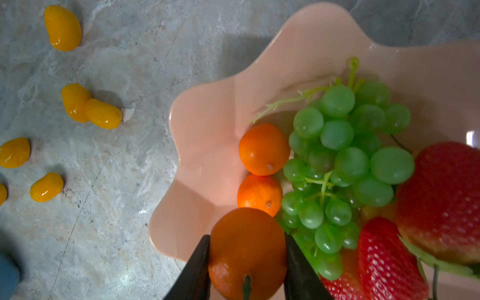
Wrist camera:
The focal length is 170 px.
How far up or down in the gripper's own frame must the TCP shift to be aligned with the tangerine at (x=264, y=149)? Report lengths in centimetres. up: 2.9
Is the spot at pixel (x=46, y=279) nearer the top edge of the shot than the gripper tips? no
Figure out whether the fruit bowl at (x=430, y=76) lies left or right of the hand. right
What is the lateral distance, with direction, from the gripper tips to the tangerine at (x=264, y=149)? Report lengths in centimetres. right: 1.5
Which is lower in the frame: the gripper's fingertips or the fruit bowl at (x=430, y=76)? the gripper's fingertips
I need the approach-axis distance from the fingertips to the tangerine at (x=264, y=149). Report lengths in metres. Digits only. 0.053
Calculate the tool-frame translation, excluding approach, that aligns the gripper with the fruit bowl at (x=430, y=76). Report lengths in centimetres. right: 11.3, then up: 7.9
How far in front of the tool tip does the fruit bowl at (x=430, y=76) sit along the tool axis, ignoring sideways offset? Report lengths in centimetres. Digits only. 4.8
